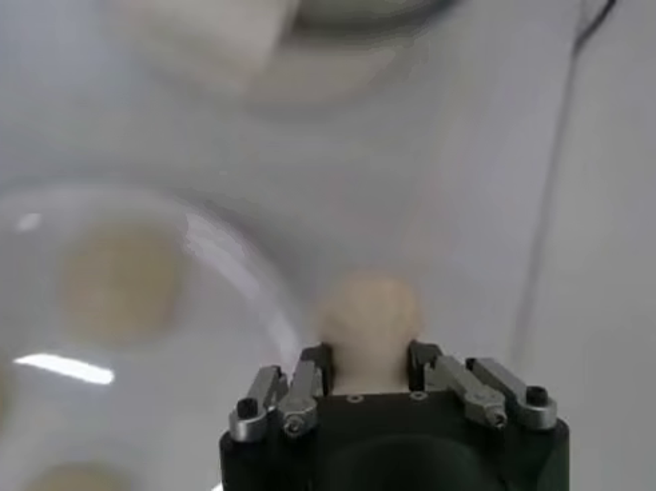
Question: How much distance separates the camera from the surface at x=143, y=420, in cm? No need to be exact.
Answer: 35

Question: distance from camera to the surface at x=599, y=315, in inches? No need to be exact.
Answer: 19

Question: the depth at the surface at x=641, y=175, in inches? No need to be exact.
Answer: 20

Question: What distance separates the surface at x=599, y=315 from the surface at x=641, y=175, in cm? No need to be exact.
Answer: 18

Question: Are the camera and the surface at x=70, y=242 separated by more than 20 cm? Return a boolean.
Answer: true

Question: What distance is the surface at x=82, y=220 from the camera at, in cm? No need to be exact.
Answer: 33

